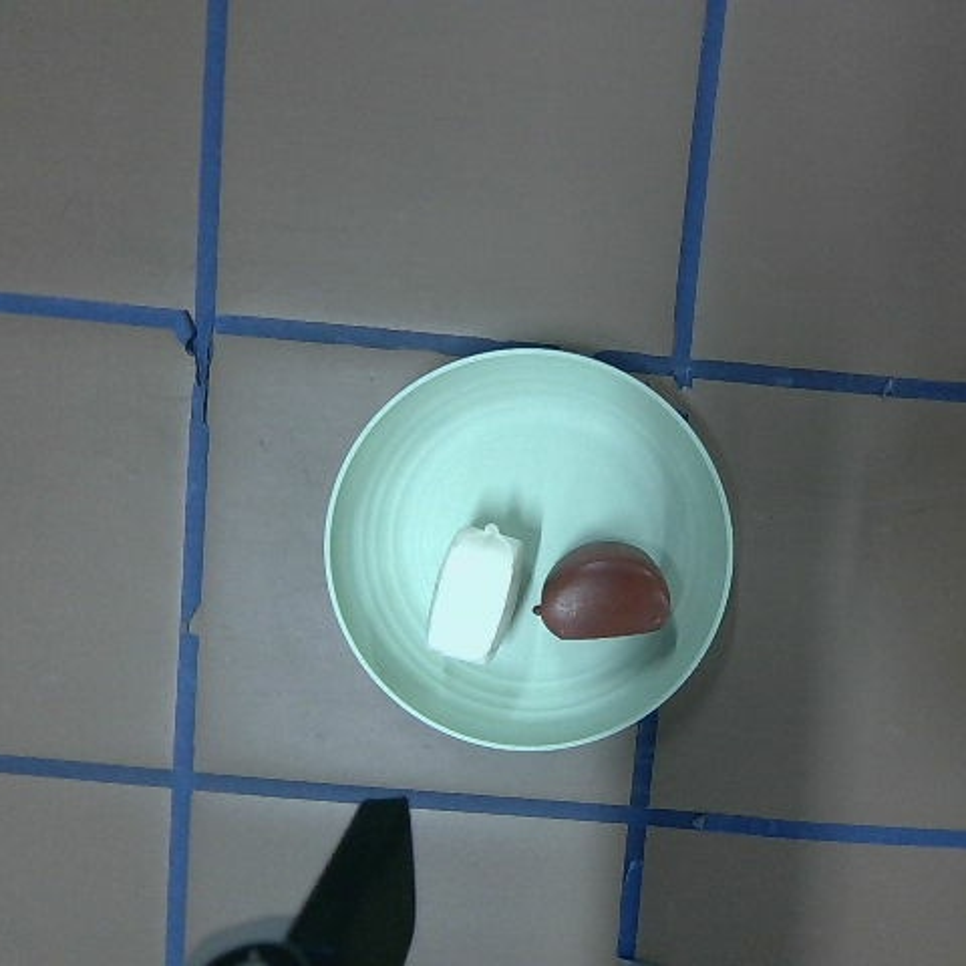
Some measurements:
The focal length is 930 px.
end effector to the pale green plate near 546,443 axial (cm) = 32.5
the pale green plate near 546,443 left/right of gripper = left
